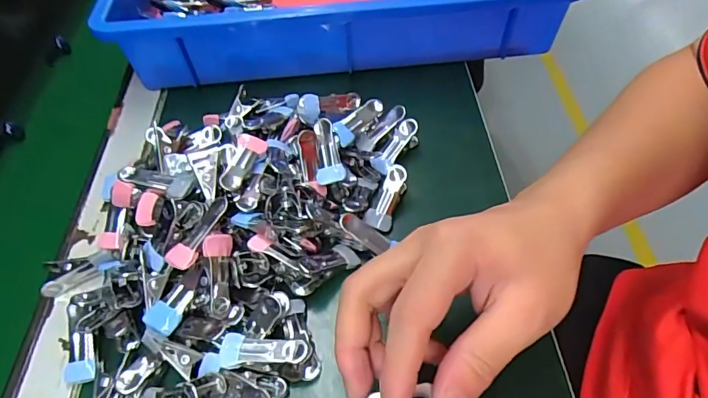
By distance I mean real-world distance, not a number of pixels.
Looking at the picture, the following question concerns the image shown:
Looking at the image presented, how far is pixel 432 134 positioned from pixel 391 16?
0.11 meters

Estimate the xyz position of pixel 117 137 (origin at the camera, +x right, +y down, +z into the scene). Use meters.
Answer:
(-0.216, -0.056, 0.420)

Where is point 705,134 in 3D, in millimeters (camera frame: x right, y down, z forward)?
(237, -43, 310)

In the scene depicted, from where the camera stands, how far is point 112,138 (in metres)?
0.42

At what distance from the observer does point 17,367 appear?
0.29 meters

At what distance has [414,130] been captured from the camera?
0.38 metres

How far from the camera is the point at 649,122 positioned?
12.15 inches

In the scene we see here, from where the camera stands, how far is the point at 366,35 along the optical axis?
41.5cm

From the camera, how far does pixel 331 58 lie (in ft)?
1.44

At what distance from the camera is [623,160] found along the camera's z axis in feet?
0.92

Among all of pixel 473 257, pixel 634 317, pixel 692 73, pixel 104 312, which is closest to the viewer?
pixel 473 257

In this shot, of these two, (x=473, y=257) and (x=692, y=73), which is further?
(x=692, y=73)

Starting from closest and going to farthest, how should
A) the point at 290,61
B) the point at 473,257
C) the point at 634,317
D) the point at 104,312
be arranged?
1. the point at 473,257
2. the point at 104,312
3. the point at 634,317
4. the point at 290,61

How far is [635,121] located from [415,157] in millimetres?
162

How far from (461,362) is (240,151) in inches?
8.80

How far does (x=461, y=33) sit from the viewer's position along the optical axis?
0.42 metres

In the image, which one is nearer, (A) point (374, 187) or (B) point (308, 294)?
(B) point (308, 294)

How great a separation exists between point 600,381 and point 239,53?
0.43 meters

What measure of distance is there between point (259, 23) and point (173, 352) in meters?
0.27

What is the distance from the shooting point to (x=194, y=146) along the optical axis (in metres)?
0.36

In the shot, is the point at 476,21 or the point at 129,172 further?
the point at 476,21

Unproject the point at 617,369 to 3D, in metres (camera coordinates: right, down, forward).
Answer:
(0.216, 0.140, 0.377)

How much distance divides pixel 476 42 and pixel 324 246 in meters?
0.25
